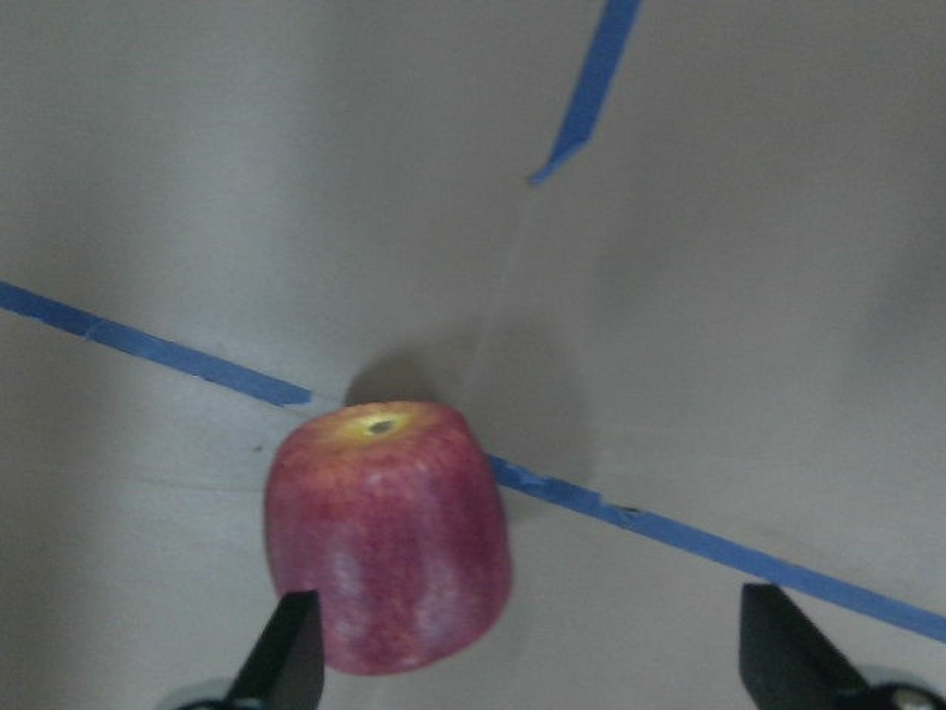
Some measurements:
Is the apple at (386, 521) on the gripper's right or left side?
left
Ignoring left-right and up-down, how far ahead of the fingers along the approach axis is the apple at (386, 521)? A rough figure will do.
0.03 meters
